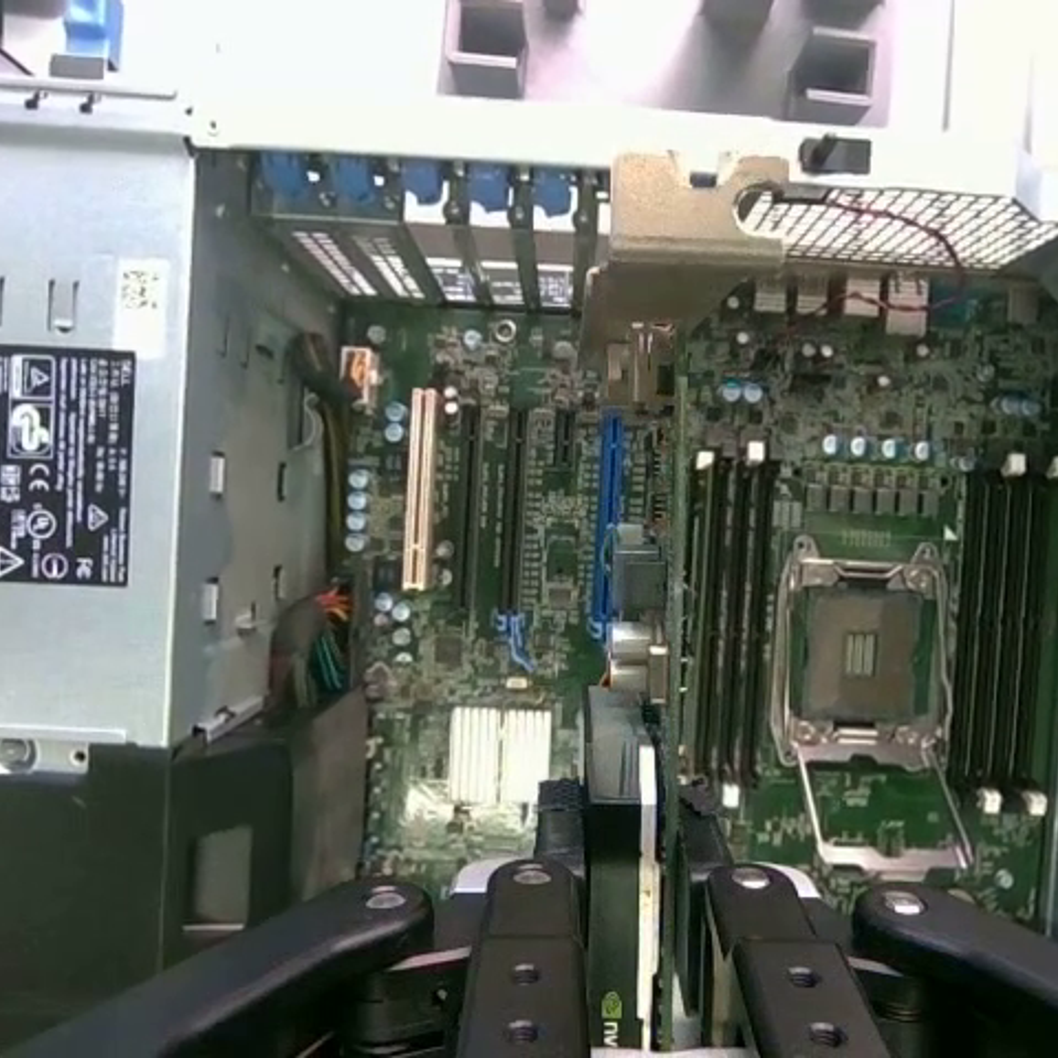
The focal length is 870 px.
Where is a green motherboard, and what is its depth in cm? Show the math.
Location: (545, 730)
Edge pixels: (350, 574), (1055, 605)
Size in pixels = √((1055 - 350)² + (605 - 574)²) = 706 px
Real size ≈ 31.1 cm
Distance from the camera = focal length × real size / size in pixels = 870 × 31.1 / 706 = 38.3 cm
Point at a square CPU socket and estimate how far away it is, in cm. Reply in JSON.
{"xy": [851, 664], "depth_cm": 38.5}
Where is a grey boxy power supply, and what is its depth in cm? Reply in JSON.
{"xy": [47, 508], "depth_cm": 23.4}
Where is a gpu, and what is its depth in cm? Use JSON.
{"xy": [624, 772], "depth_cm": 13.7}
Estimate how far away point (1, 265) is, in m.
0.23
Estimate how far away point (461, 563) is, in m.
0.38
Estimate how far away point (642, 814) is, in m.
0.13
